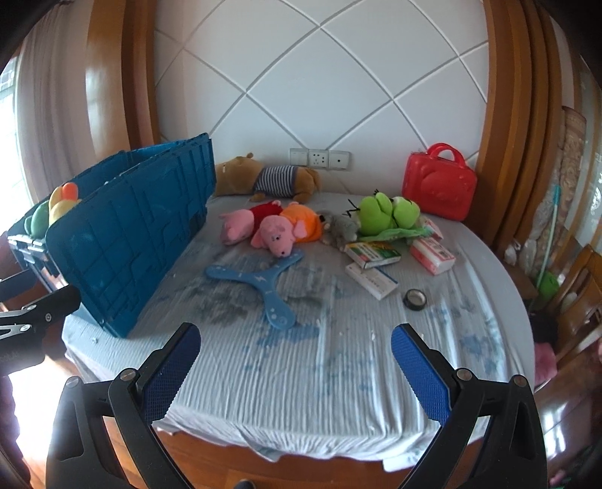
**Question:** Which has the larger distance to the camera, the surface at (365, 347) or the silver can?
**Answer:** I can't tell, because I don't see any silver can.

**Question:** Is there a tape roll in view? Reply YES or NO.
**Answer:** YES.

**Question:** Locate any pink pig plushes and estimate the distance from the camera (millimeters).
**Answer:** (278, 228), 585 mm

